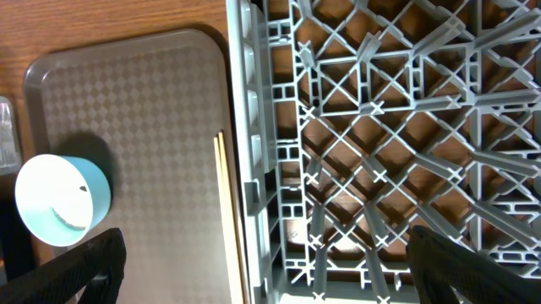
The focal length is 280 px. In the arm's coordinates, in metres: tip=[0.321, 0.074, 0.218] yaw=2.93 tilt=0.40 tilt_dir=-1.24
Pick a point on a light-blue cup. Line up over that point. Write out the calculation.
Light-blue cup: at (62, 190)
Where the gripper would land: (308, 168)
Gap right in the picture: about -0.345 m
Gap up in the picture: about -0.049 m
Picture right, in the arm's axes = (cos(yaw), sin(yaw)) = (cos(2.93), sin(2.93)) = (-0.978, 0.210)
Picture up, in the arm's axes = (-sin(yaw), cos(yaw)) = (-0.210, -0.978)
Move = gap right * picture right + gap up * picture up = -0.345 * (-0.978, 0.210) + (-0.049) * (-0.210, -0.978) = (0.348, -0.025) m
Goal = tip + move = (0.321, 0.074) + (0.348, -0.025) = (0.669, 0.049) m
Distance to move = sqrt(0.348^2 + (-0.025)^2) = 0.349 m
Lined up before the move (within 0.02 m)? 0.349 >= 0.02, so no
